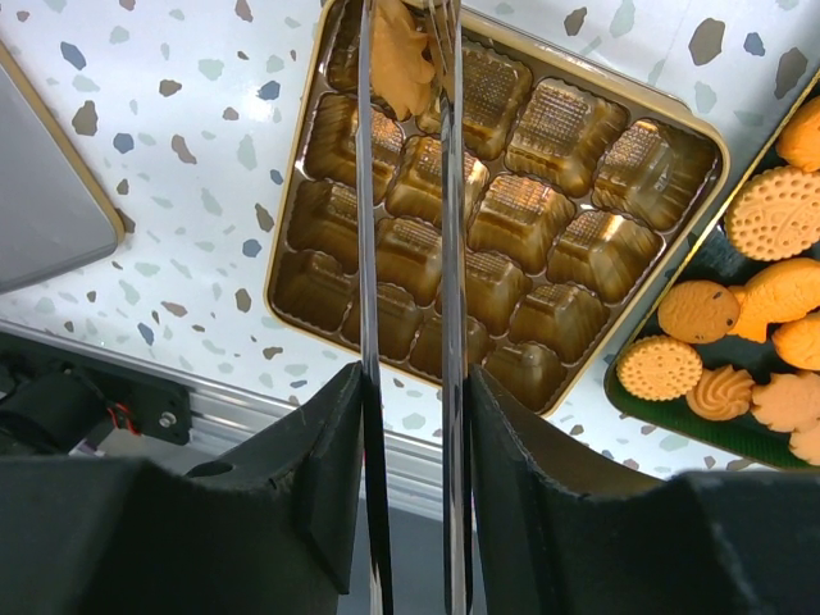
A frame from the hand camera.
**Is the gripper going to be short of the round orange cookie at pixel [787, 402] even after moving 4.9 cm in the direction it points? (yes/no)**
yes

**How much lateral travel brings the tool tip in line with the round orange cookie at pixel [787, 402] in cm?**
right 22.3 cm

